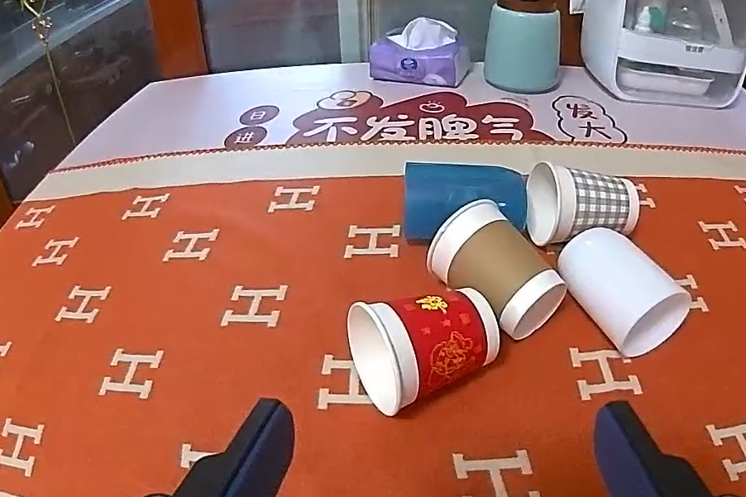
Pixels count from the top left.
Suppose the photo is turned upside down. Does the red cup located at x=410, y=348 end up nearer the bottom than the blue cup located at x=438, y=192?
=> no
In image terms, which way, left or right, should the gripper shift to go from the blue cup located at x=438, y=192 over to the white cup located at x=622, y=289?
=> right
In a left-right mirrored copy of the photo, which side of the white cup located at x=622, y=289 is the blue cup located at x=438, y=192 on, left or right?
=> right
